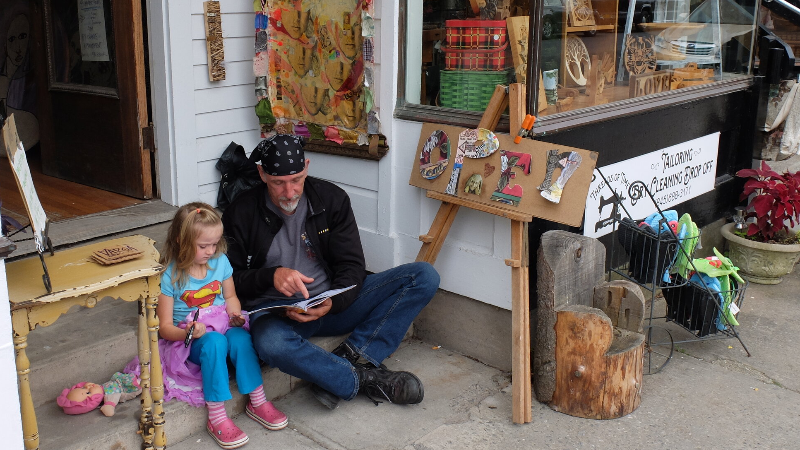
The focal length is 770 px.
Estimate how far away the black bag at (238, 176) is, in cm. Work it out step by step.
Edges: (216, 206), (259, 175)
Real size ~ 28.5 cm
Size in the image = sqrt((259 - 216)**2 + (206 - 175)**2) = 53 px
Distance = focal length * real size / size in the image = 770 * 28.5 / 53 = 414.1 cm
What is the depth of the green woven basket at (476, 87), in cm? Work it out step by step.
Edges: (439, 79), (514, 78)
Real size ~ 34.7 cm
Size in the image = sqrt((514 - 439)**2 + (79 - 78)**2) = 75 px
Distance = focal length * real size / size in the image = 770 * 34.7 / 75 = 356.3 cm
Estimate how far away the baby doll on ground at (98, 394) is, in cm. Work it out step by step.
Edges: (57, 403), (138, 380)
Real size ~ 32.2 cm
Size in the image = sqrt((138 - 57)**2 + (403 - 380)**2) = 84 px
Distance = focal length * real size / size in the image = 770 * 32.2 / 84 = 295.2 cm
